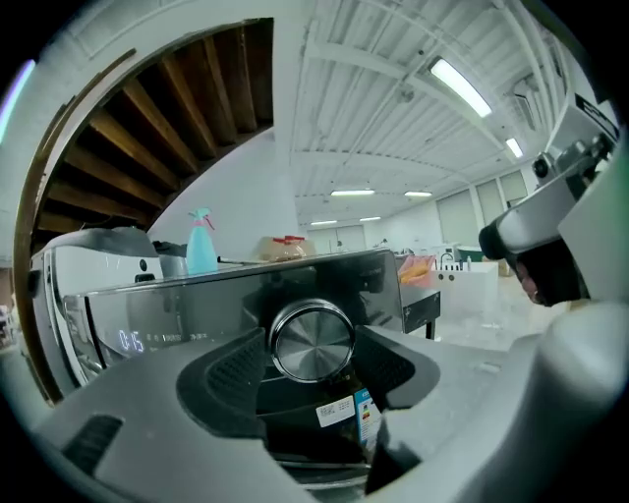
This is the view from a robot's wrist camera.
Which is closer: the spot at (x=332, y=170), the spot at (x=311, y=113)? The spot at (x=311, y=113)
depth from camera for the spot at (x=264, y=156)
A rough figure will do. About 1.6m
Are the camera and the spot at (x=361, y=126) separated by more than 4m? No
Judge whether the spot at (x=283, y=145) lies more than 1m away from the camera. Yes
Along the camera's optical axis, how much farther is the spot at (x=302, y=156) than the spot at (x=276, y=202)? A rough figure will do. About 0.7m
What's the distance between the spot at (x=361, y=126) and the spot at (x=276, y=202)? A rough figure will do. About 1.8m
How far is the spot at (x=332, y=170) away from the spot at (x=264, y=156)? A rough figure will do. About 1.9m
